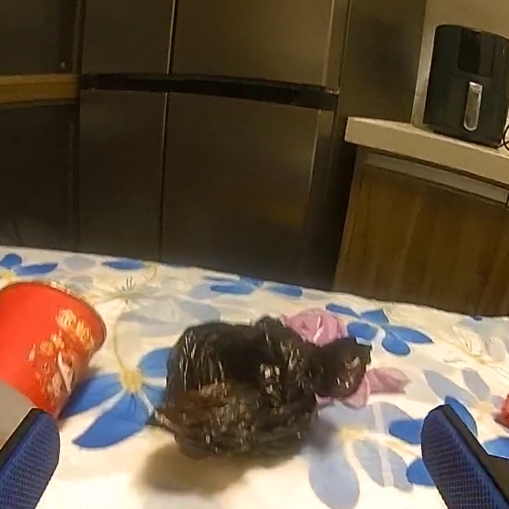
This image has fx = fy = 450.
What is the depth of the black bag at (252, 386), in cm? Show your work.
Actual span ~ 10.0 cm
Endpoints: (167, 384), (357, 390)
Apparent span = sqrt((357 - 167)**2 + (390 - 384)**2) = 190 px
Distance = focal length * actual span / apparent span = 450 * 10.0 / 190 = 23.7 cm
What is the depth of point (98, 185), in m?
1.117
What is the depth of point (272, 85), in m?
0.760
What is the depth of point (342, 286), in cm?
96.7
